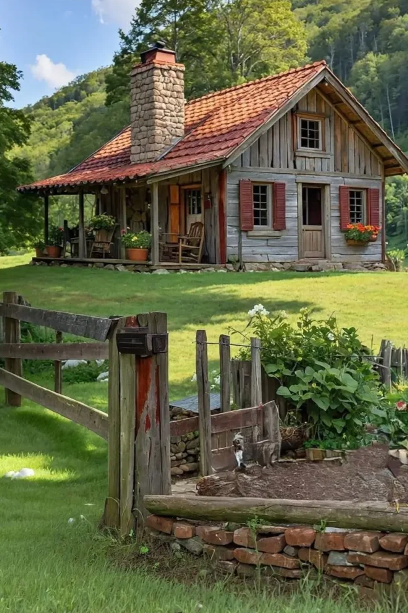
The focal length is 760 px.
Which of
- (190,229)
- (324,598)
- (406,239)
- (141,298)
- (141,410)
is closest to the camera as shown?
(324,598)

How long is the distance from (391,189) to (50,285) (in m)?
62.2

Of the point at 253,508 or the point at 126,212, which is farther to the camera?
the point at 126,212

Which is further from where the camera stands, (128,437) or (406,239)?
(406,239)

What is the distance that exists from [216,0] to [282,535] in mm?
45161

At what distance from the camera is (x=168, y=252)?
21.2 meters

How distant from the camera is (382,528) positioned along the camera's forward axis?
12.1 ft

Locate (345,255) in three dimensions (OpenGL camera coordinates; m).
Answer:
(4.37, 1.56, -23.33)

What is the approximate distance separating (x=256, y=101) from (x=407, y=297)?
1006cm

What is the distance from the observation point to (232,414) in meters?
5.88

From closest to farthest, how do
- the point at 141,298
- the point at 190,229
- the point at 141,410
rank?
1. the point at 141,410
2. the point at 141,298
3. the point at 190,229

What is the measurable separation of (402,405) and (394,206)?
66887mm

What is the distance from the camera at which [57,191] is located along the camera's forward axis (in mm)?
24492

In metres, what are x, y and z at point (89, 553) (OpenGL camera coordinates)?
(-0.64, -1.38, -4.24)

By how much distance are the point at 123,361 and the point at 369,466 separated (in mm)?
2454

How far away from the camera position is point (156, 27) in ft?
135

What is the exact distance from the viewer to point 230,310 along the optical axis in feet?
44.9

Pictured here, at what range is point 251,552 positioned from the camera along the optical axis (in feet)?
13.2

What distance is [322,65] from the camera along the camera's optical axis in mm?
22152

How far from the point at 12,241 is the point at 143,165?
740 cm

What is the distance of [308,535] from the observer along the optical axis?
388 cm

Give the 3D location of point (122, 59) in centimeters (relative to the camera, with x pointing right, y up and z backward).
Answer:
(-448, 1354, -4149)

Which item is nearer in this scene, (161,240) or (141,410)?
(141,410)
